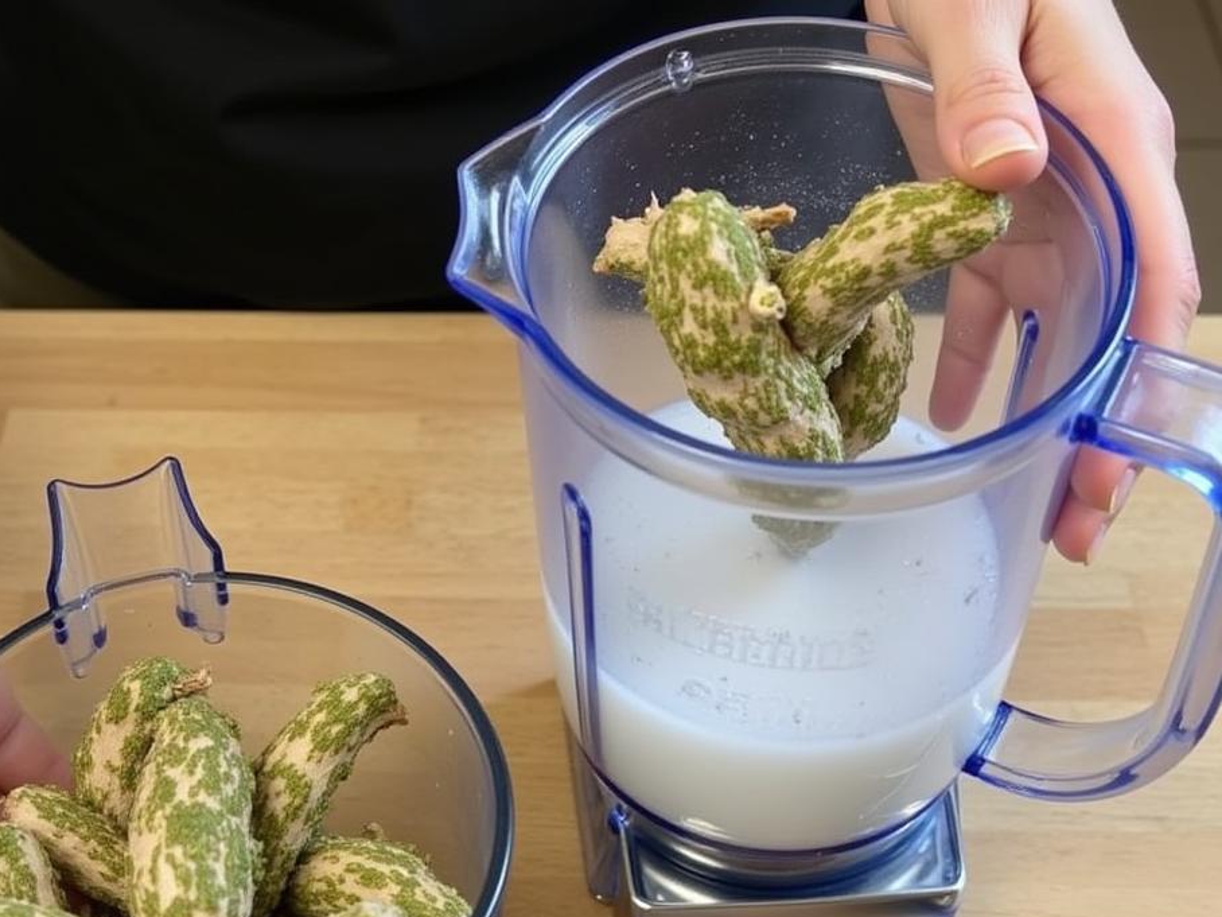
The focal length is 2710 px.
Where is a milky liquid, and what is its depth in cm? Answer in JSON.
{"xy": [783, 655], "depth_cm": 61.1}
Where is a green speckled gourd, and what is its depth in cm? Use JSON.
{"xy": [801, 310], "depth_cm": 58.7}
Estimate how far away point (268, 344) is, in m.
0.864
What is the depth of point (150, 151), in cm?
87.9
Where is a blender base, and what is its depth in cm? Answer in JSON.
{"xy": [767, 896], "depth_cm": 67.3}
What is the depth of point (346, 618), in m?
0.656
